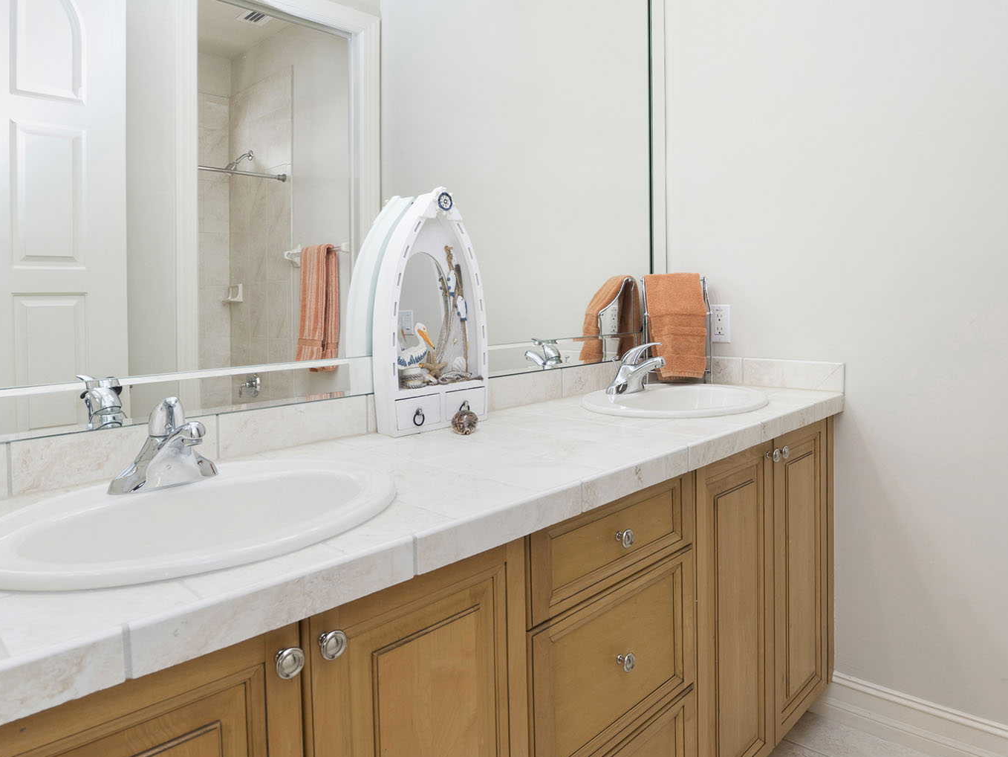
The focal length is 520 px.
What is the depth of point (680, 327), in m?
1.47
